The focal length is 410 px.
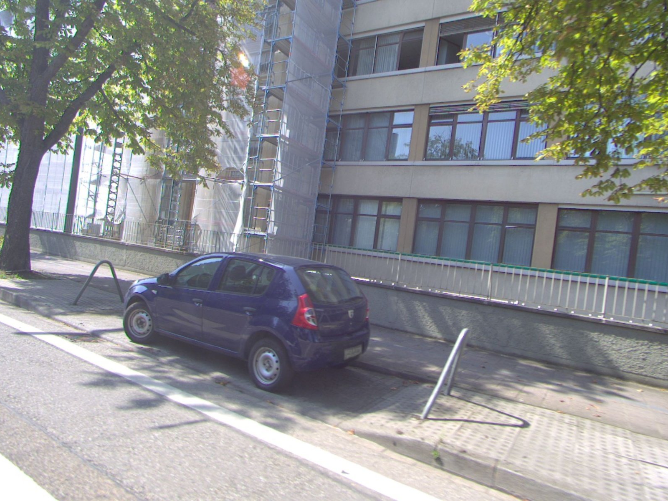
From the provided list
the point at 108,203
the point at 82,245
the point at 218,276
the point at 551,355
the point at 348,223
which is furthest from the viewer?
the point at 108,203

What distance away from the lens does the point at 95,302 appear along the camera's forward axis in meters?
8.53

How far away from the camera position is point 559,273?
1527 cm

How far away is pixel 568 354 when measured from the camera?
7.24 m

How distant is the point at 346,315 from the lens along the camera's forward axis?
509 centimetres

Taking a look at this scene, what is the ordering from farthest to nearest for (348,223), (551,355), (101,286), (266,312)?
1. (348,223)
2. (101,286)
3. (551,355)
4. (266,312)

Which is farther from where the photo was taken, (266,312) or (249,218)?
(249,218)

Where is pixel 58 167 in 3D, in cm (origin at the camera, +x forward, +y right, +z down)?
(3361, -2171, -625)

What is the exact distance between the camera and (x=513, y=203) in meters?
16.6

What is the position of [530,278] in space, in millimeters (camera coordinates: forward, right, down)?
(15797, 7707, 1064)

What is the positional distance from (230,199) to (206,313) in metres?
16.6

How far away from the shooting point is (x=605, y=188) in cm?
673

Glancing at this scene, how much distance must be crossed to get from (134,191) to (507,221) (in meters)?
18.8

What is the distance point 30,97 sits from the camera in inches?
395

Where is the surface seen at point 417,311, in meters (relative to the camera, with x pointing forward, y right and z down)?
(8.81, 1.81, 1.27)

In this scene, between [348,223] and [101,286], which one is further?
[348,223]

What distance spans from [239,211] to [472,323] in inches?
491

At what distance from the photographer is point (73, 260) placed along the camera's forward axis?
1616cm

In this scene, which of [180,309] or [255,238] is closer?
[180,309]

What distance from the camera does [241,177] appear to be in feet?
67.5

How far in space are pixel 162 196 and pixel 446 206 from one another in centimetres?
1555

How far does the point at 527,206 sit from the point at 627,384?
433 inches

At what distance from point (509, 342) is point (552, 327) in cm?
81
